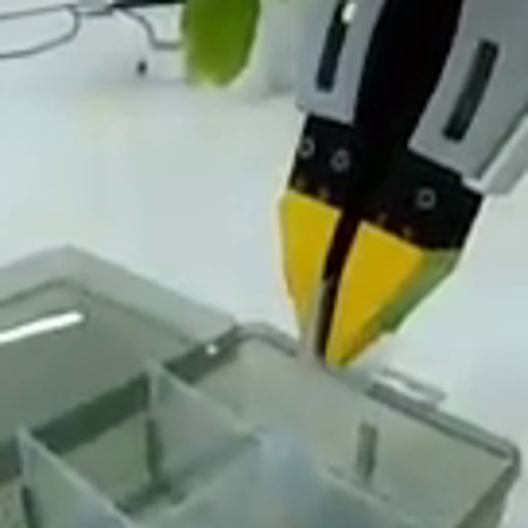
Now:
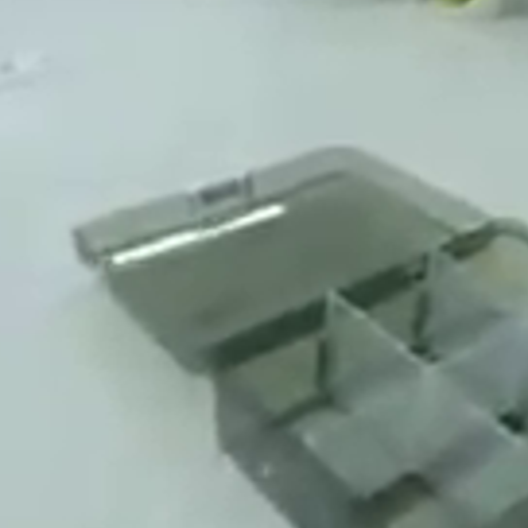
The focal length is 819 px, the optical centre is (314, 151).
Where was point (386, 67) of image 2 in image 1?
[139, 157]
